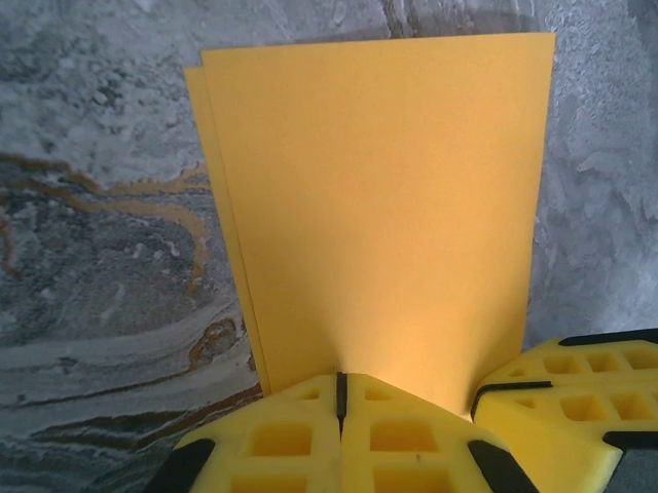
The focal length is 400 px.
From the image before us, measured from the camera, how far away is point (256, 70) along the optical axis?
2.55 inches

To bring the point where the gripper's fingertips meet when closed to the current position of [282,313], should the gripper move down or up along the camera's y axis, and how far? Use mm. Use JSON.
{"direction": "up", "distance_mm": 22}

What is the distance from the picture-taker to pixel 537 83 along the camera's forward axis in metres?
0.115

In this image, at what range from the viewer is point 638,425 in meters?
0.104

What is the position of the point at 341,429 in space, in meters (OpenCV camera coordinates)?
(0.001, 0.030, 0.066)

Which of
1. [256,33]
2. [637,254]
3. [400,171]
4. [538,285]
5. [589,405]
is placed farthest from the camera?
[637,254]

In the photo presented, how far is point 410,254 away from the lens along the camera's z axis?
0.320 ft

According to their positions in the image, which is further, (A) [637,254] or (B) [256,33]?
(A) [637,254]

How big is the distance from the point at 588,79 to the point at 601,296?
0.359ft

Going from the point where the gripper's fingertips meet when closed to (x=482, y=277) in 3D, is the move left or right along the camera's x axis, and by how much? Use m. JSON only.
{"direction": "right", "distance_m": 0.043}

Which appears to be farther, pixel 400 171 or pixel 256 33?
pixel 400 171

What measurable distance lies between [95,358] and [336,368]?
0.049 meters

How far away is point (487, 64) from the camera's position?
98mm

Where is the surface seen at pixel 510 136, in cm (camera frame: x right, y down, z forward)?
(4.9, -3.1, 11.2)

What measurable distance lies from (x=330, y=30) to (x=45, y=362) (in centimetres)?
7.0

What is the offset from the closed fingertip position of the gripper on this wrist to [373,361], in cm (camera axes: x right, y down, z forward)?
(0.8, -0.7, 0.6)

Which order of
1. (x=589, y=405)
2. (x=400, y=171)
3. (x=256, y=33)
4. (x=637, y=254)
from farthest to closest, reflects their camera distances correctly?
(x=637, y=254)
(x=589, y=405)
(x=400, y=171)
(x=256, y=33)

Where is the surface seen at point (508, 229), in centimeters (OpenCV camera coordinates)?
(5.4, -0.5, 12.4)

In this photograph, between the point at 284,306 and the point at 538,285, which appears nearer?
the point at 284,306

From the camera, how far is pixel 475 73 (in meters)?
0.097

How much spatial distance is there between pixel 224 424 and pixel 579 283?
163 millimetres

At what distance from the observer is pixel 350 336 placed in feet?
0.301

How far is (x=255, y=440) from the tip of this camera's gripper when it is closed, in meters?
0.029

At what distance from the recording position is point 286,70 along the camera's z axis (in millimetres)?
68

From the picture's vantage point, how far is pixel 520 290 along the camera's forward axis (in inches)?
5.42
